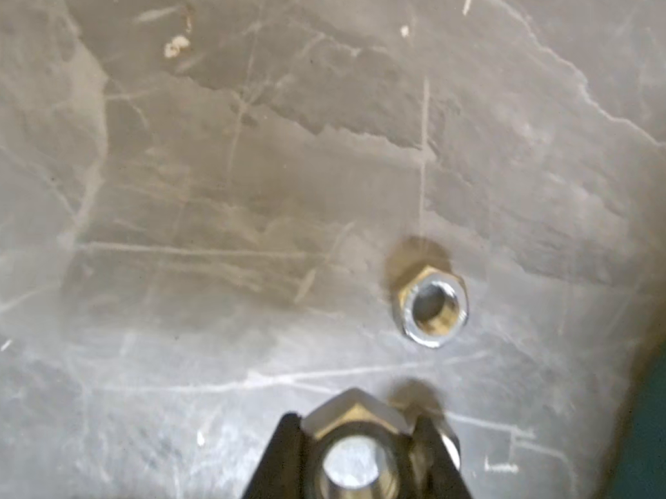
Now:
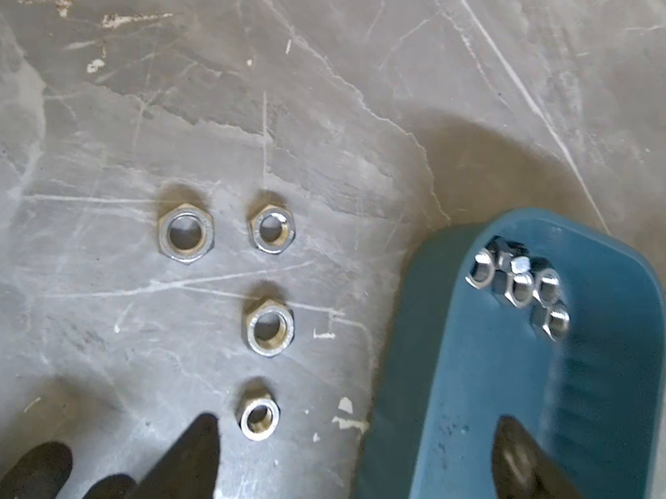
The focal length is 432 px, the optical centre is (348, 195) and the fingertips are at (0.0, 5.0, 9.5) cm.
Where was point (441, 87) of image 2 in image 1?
out of view
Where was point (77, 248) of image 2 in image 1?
[149, 321]
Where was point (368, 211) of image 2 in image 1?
[583, 274]
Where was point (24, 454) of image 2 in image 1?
out of view
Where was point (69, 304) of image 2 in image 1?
[138, 400]
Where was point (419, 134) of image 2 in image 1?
out of view
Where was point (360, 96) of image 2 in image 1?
[582, 81]
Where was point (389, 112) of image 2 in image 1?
[630, 108]
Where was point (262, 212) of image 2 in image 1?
[418, 278]
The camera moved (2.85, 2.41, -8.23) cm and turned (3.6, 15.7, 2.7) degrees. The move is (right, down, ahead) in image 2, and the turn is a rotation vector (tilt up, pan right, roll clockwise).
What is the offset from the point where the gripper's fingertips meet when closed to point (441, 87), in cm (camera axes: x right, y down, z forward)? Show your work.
Match in image 1: out of view, so can't triangulate
Depth by eye ≈ 27.1 cm
Right of the camera ≈ 5.8 cm
Down from the camera ≈ -6.4 cm
From the fingertips = (right, down, depth) - fingertips = (5.8, -6.4, 27.1) - (0.0, 5.0, 9.5) = (5.8, -11.4, 17.6) cm
If I closed now, would that point be between the fingertips? no
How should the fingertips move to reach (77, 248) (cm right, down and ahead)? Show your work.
Match in image 1: (149, 321)
Lens distortion: small
Without the rotation = (149, 321) rotated by (-3.6, -15.7, -2.7) degrees = (-19, 394)
Shift in y = 394 - 248 = 146 px
Pixels from centre = 394 - 195 = 199 px
Depth = (focal length · move down - pixels from centre · move ahead) / shift = (432 · 2.41 - 199 · (-8.23)) / 146 = (1041.12 - (-1637.77)) / 146 = 2678.89 / 146 = 18.3 cm
Right of the camera ≈ -11.5 cm
Down from the camera ≈ 2.1 cm
From the fingertips = (right, down, depth) - fingertips = (-11.5, 2.1, 18.3) - (0.0, 5.0, 9.5) = (-11.5, -2.9, 8.8) cm
If I closed now, would that point be between the fingertips? no
